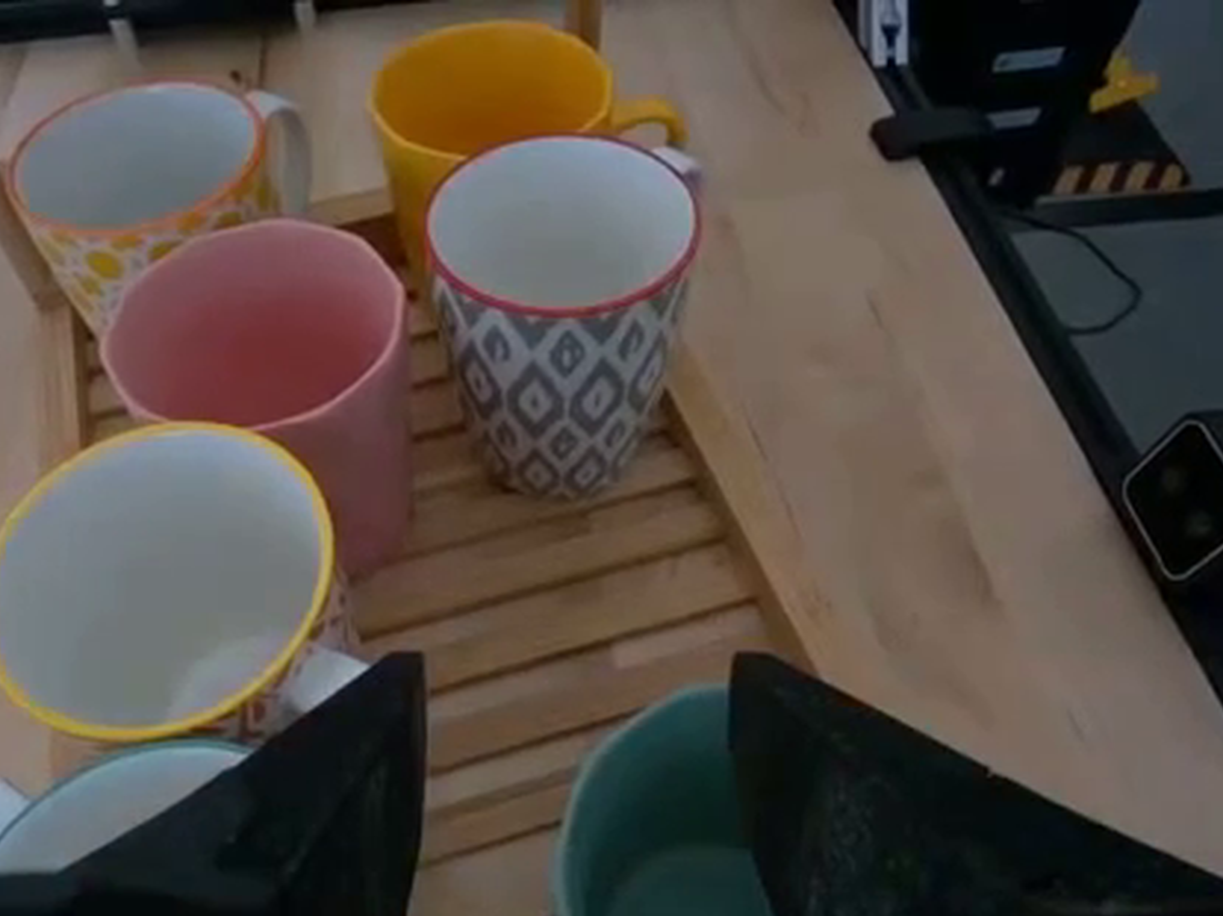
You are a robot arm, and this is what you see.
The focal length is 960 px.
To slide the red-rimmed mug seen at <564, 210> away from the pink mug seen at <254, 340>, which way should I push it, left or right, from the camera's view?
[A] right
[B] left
[A]
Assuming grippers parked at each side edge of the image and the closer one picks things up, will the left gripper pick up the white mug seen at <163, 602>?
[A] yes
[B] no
[A]
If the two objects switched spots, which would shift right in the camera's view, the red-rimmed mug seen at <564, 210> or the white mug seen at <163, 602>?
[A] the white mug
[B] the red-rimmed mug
[A]
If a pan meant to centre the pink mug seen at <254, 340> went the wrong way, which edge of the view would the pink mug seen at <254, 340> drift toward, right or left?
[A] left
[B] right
[A]
